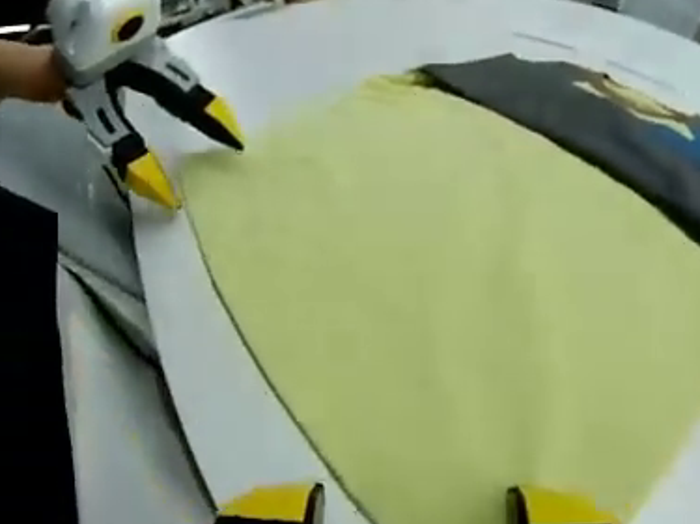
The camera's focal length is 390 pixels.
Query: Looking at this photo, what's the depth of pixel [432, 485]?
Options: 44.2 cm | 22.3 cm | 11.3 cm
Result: 11.3 cm
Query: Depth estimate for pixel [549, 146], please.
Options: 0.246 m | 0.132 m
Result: 0.246 m
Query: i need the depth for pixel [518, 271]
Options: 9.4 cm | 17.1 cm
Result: 17.1 cm
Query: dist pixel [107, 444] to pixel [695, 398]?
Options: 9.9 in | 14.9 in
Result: 9.9 in
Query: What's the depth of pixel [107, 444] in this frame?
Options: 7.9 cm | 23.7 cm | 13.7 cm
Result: 13.7 cm
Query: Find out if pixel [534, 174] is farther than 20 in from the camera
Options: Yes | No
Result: No
